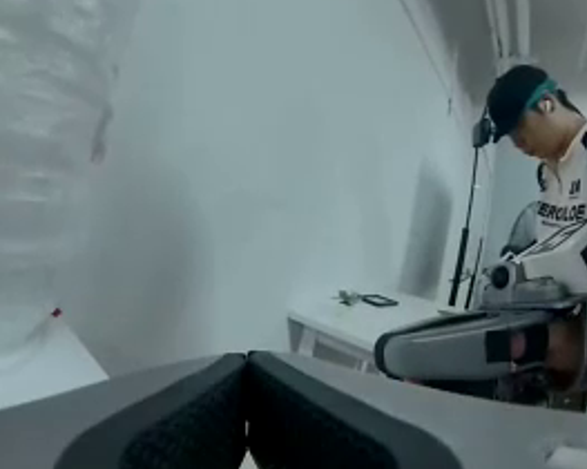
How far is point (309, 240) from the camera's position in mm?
1045

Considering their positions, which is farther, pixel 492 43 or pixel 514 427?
pixel 492 43

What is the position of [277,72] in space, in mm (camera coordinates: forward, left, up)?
(785, 33, 407)

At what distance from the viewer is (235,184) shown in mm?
741

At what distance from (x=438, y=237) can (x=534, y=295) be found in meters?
2.683

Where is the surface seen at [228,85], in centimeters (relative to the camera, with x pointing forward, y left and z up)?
(66.4, 13.5, 31.7)

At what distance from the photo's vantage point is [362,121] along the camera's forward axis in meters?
1.220

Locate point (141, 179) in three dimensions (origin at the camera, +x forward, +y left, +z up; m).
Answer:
(0.546, 0.265, 0.092)

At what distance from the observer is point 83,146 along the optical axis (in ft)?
0.830

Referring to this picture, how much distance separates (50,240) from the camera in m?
0.245

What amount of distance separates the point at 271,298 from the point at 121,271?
465mm

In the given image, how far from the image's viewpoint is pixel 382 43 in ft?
4.226

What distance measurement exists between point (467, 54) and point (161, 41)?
3186mm

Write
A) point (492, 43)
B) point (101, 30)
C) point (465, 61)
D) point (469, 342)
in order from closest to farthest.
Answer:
point (469, 342)
point (101, 30)
point (492, 43)
point (465, 61)

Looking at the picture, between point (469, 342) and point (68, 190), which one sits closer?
point (469, 342)

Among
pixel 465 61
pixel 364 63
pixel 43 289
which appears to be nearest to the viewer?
pixel 43 289

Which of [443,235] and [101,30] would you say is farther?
[443,235]

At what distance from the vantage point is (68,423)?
0.059 m

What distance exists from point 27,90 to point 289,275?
85.5cm

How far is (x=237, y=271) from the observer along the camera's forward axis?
803 mm

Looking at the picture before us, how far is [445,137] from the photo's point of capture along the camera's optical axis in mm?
2440

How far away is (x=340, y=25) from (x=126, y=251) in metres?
0.964
